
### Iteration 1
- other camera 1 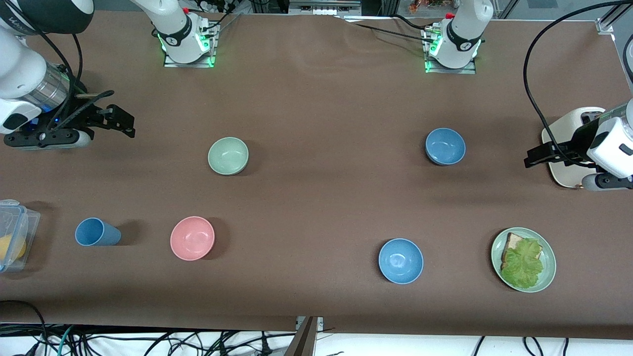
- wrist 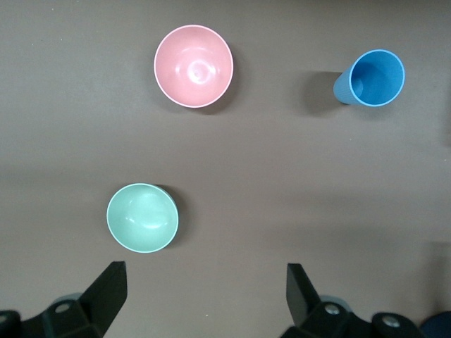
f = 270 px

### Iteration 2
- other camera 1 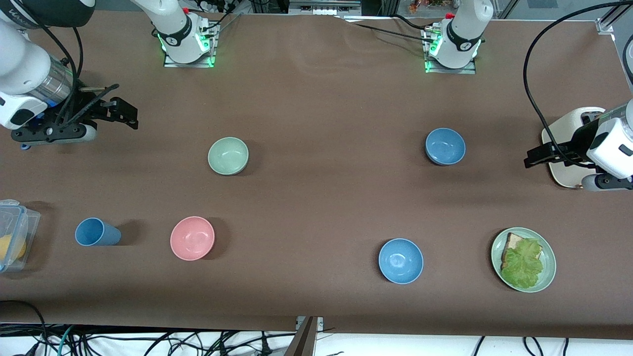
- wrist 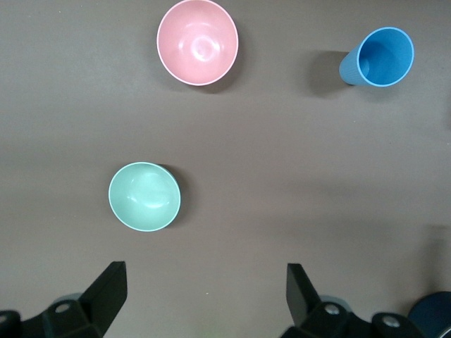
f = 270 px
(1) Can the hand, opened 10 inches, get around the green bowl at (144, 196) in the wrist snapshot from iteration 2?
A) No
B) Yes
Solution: B
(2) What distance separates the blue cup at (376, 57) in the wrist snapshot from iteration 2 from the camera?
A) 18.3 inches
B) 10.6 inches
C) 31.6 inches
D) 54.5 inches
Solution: A
